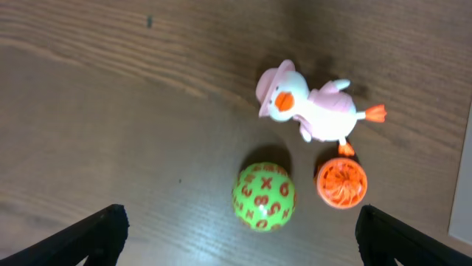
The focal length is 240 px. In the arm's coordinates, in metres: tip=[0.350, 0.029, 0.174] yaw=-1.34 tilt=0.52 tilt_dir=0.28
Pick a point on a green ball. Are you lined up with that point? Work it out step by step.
Green ball: at (264, 194)
Going straight down, the gripper lands at: (240, 177)
Error right in the picture: about 0.022 m
Error up in the picture: about -0.013 m
Picture right, in the arm's axes = (cos(yaw), sin(yaw)) = (cos(-1.34), sin(-1.34)) = (0.229, -0.973)
Picture up, in the arm's axes = (-sin(yaw), cos(yaw)) = (0.973, 0.229)
Move = error right * picture right + error up * picture up = 0.022 * (0.229, -0.973) + (-0.013) * (0.973, 0.229) = (-0.008, -0.024) m
Goal = tip + move = (0.350, 0.029) + (-0.008, -0.024) = (0.342, 0.005) m
Distance to move = sqrt((-0.008)^2 + (-0.024)^2) = 0.025 m
Lined up (within 0.02 m)? 0.025 >= 0.02, so no
